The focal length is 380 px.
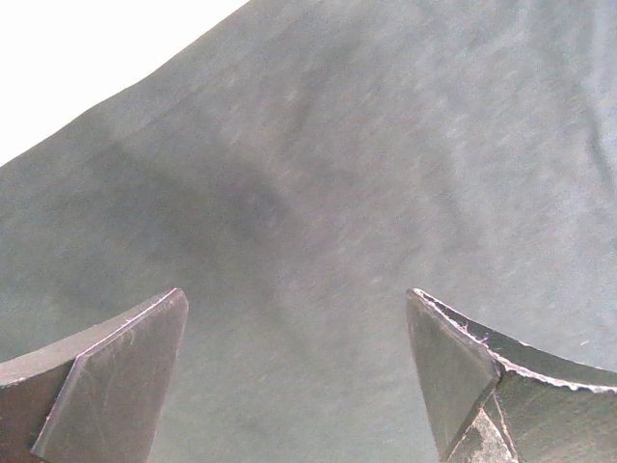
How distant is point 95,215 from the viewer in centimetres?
18.2

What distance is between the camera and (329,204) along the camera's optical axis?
0.708ft

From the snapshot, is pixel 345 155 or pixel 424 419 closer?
pixel 345 155

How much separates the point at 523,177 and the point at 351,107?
0.132 m

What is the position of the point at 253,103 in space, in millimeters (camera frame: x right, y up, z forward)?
(-31, 67, 191)

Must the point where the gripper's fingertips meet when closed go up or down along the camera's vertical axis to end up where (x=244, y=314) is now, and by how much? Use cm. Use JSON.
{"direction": "down", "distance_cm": 2.2}

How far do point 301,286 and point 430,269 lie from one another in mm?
88

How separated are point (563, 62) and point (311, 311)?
22.5 centimetres

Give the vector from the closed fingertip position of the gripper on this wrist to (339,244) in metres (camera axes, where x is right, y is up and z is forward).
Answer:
(0.023, 0.019, 0.075)

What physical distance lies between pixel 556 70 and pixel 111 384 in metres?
0.290

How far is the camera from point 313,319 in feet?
0.757

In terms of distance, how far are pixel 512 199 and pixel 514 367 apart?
20.8 cm

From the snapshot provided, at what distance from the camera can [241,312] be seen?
8.50 inches

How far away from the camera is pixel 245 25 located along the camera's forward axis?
18.1cm

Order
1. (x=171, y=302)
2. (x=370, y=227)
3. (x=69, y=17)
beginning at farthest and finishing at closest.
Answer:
(x=370, y=227), (x=69, y=17), (x=171, y=302)

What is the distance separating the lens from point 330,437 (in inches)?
10.08

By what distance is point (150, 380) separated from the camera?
115 mm

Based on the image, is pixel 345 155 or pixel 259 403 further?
pixel 259 403

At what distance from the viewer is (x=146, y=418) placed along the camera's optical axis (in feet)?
0.367

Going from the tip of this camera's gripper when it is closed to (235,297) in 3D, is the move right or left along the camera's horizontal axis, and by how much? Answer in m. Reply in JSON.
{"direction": "left", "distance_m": 0.037}

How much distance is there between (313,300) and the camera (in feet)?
0.746

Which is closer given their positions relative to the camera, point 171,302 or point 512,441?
point 512,441

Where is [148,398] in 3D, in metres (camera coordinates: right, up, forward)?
(-0.050, -0.050, 0.113)

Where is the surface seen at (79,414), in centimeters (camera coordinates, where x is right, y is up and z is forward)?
(-5.0, -3.8, 8.0)

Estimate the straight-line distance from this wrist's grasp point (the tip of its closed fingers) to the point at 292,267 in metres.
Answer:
0.071

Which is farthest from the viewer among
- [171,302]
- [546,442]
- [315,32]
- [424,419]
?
[424,419]

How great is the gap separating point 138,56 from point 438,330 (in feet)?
0.567
